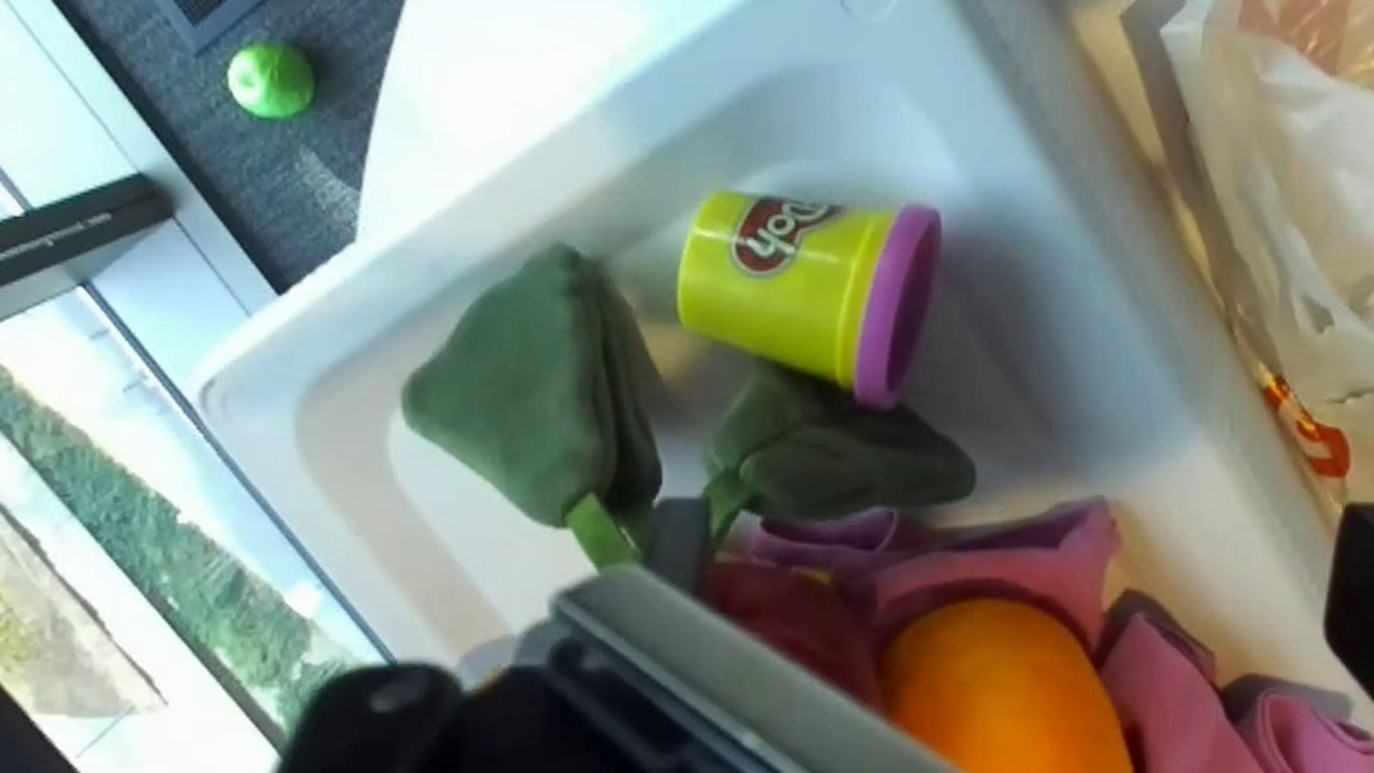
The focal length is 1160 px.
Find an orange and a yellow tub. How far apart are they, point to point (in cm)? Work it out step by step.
Orange: at (1007, 705), depth ≈ 28.5 cm
Yellow tub: at (785, 294), depth ≈ 27.3 cm
Offset across the image ≈ 11.4 cm
Depth offset = 28.5 - 27.3 = 1.2 cm
Distance = √(offset across the image² + depth offset²) = √(11.4² + 1.2²) = 11.5 cm
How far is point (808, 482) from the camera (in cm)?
28.1
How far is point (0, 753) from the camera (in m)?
0.918
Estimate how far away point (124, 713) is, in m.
1.831
